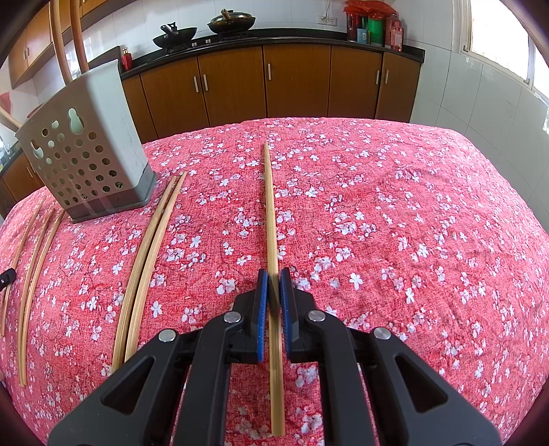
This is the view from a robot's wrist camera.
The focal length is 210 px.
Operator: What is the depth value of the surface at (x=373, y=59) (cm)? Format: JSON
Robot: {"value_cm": 98.0}
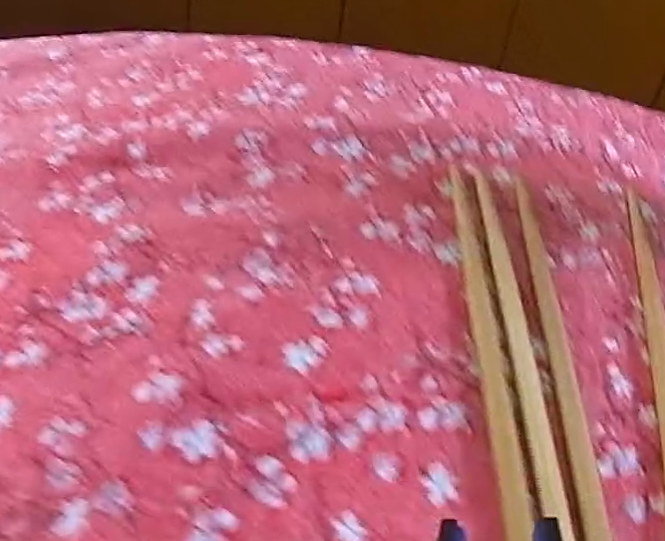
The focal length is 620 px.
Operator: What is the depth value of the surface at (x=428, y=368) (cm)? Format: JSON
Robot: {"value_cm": 17.5}
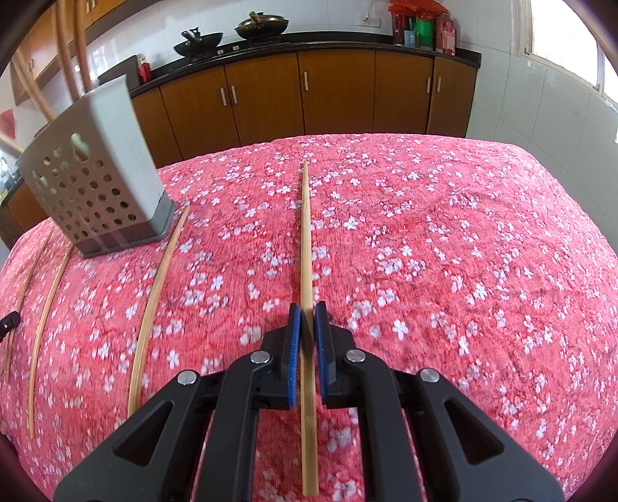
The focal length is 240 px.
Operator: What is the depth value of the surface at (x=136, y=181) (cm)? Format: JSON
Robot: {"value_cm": 14.9}
